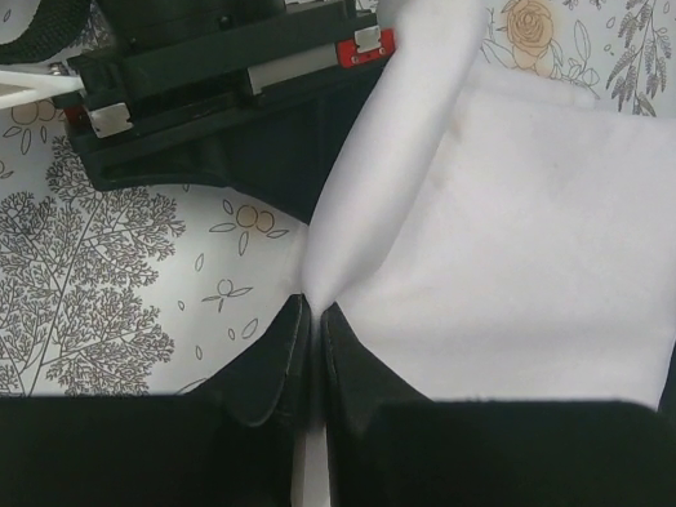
Prompt: What's the distance between the surface at 21,31 and the surface at 44,483? A rough figure will do.
Response: About 217 mm

Prompt: Pick the farther one: the surface at 450,259 or the surface at 339,19.
Response: The surface at 450,259

Prompt: Work out whether the surface at 468,137 or the surface at 44,483 is the more distant one.
Response: The surface at 468,137

Prompt: Of the surface at 21,31 and the surface at 254,92, which one is farther from the camera?
Response: The surface at 21,31

Prompt: Estimate the distance that separates the surface at 254,92 and the surface at 468,137. A rough figure will do.
Response: About 91 mm

